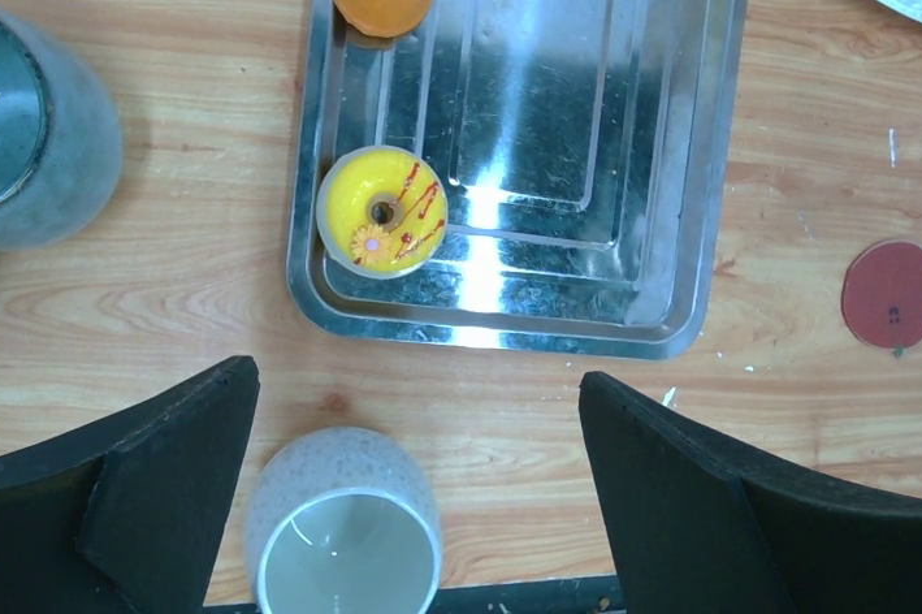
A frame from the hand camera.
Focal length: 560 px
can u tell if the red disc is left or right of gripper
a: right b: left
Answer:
a
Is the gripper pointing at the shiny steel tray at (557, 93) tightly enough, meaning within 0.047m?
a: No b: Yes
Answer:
a
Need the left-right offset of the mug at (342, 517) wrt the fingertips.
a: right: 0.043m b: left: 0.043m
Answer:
b
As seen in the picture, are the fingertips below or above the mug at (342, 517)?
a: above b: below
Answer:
a
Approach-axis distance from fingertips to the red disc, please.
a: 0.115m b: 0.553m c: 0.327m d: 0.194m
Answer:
d
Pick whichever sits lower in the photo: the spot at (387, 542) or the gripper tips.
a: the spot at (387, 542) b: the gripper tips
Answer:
a
